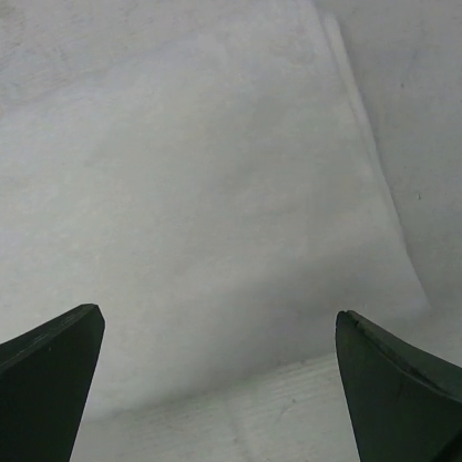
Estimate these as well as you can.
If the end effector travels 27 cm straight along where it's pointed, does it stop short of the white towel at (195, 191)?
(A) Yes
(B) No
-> B
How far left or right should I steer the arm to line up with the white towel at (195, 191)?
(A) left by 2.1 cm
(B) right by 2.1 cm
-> A
